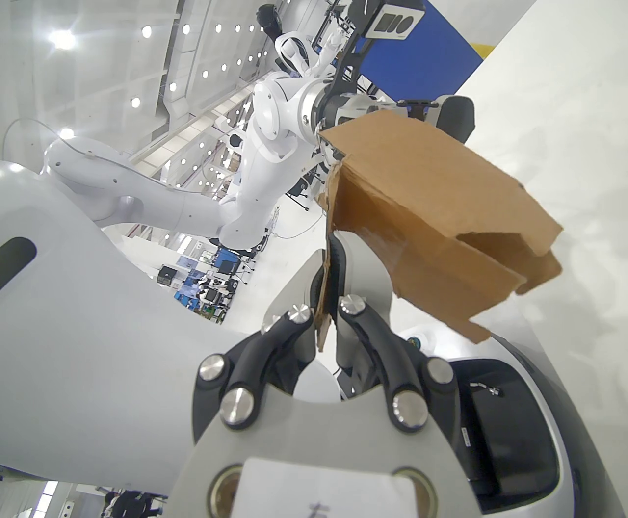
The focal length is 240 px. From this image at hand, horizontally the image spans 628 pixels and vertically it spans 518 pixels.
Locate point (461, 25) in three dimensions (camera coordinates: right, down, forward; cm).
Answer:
(132.8, -213.6, 212.9)

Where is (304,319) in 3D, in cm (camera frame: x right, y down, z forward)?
(-0.6, 2.6, 8.6)

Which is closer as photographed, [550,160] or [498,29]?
[550,160]

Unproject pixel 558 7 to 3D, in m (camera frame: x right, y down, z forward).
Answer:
(0.418, -0.428, 0.360)

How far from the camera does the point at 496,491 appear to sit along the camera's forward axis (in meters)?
0.45

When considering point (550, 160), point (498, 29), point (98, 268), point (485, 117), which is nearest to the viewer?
point (98, 268)

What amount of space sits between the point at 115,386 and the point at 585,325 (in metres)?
0.44

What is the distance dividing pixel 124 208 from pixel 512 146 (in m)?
0.62

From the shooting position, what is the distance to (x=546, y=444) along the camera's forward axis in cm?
41.3

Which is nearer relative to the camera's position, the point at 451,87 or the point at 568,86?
the point at 568,86

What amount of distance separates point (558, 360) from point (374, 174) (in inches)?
10.09

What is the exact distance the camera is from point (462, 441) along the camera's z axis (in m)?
0.55

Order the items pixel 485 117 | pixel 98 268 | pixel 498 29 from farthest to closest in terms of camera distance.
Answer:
pixel 498 29
pixel 485 117
pixel 98 268

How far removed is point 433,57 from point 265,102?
1355 mm

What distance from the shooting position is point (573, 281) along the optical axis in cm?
22.5

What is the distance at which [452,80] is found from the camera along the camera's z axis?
1266mm

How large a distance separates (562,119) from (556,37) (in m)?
0.20

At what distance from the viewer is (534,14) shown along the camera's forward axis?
15.99 inches

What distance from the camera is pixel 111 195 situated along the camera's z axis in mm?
344

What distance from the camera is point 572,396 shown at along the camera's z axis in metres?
0.19

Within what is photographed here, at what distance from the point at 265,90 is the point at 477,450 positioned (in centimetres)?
84.2

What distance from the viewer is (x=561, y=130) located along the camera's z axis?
29.2cm
